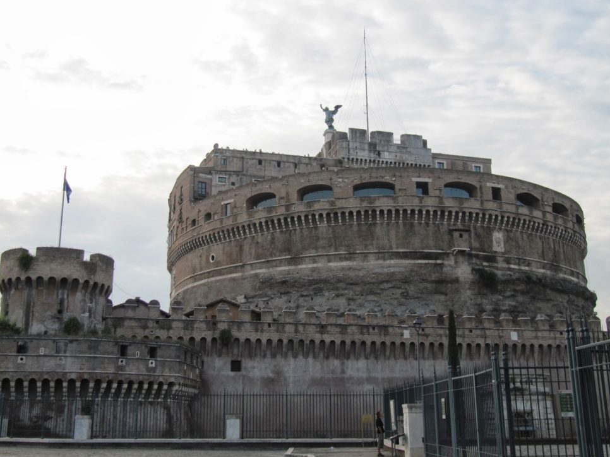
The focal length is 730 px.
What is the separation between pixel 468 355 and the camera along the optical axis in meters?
39.3

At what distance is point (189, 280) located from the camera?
54.2 meters

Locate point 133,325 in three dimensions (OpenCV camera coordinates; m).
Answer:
(-7.99, 4.52, 33.84)

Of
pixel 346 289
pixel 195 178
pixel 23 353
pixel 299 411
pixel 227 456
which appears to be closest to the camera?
pixel 227 456

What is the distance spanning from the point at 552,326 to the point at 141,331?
23.0 metres

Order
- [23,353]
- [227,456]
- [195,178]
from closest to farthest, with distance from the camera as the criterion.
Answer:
1. [227,456]
2. [23,353]
3. [195,178]

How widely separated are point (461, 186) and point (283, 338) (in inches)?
803

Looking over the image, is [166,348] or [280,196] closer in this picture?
[166,348]

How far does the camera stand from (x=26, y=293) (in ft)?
99.0

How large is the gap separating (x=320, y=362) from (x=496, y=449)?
24.6 metres

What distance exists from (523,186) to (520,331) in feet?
48.2

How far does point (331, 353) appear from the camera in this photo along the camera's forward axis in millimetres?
37263

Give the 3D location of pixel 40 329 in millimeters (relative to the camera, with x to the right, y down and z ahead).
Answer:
(-10883, 4148, 29879)

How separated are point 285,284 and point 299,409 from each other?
42.5 feet

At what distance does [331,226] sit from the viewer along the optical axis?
159 ft

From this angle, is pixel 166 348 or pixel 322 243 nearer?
pixel 166 348

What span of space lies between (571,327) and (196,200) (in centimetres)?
4934

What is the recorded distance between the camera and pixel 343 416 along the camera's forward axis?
120 ft

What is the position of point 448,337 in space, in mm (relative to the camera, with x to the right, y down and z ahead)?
(7668, 5814, 38781)

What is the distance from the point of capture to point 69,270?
30.5 metres

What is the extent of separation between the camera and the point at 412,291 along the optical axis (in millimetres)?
46629

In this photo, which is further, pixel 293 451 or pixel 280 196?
pixel 280 196

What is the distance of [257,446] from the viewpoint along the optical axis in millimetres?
24377
